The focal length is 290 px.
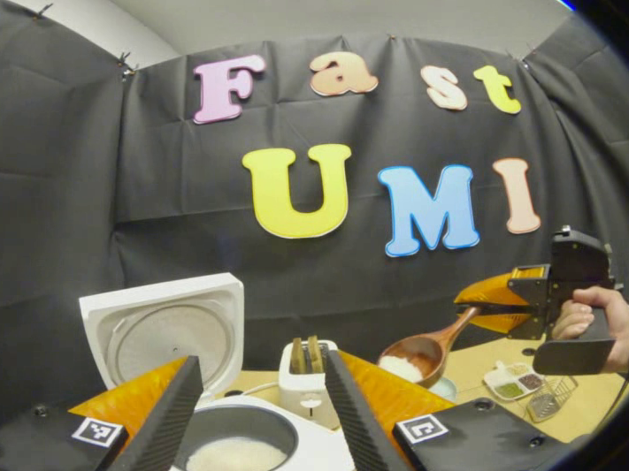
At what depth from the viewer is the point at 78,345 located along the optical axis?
0.571 metres

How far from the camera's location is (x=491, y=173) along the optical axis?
901mm

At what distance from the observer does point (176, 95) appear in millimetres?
914

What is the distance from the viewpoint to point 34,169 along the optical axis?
0.494 m

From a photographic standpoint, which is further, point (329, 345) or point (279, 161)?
point (279, 161)

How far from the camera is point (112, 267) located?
0.794 meters

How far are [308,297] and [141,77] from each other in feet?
4.230

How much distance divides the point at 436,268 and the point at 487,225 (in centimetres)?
27.3

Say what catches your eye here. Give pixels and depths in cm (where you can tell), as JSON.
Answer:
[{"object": "table", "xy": [487, 360]}, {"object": "wooden spoon", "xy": [421, 351]}, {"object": "white toaster", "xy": [307, 382], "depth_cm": 49.9}, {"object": "rice cooker", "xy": [258, 467]}]

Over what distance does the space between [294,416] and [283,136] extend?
91.1cm

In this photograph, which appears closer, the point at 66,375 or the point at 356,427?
the point at 356,427

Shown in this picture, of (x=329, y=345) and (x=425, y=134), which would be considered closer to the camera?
(x=329, y=345)

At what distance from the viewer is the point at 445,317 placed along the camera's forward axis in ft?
2.906

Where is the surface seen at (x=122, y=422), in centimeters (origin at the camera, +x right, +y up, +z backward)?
(-6.3, -7.8, -6.1)

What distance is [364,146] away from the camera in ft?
3.008

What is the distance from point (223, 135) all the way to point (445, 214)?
0.836 m

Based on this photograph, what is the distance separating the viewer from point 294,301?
0.884 meters

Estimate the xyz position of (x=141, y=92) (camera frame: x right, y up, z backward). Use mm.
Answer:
(-715, 727, -904)
